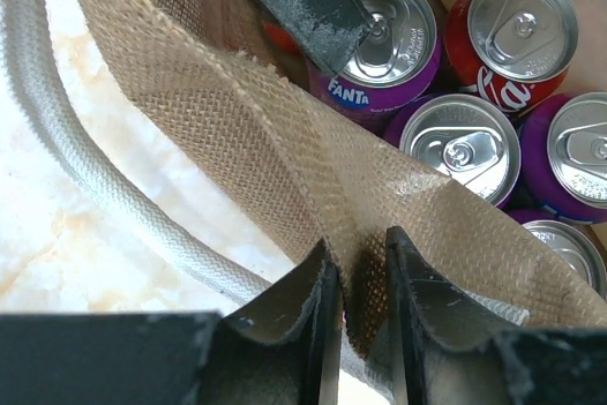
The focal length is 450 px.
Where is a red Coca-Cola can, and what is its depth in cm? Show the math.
Pixel: (512, 29)
Edges: (451, 10), (568, 67)
Size in the image = √((568 - 451)² + (67 - 10)²) = 130 px
Real size ≈ 5.9 cm
Depth = focal length × real size / size in the image = 450 × 5.9 / 130 = 20.4 cm
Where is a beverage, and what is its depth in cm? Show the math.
Pixel: (590, 144)
Edges: (588, 94), (593, 222)
Size in the image = √((593 - 588)² + (222 - 94)²) = 128 px
Real size ≈ 5.9 cm
Depth = focal length × real size / size in the image = 450 × 5.9 / 128 = 20.7 cm
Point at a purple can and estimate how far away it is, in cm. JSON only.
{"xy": [392, 69], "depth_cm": 19.9}
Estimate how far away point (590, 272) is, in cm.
19.7
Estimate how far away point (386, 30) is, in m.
0.199
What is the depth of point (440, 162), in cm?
19.4
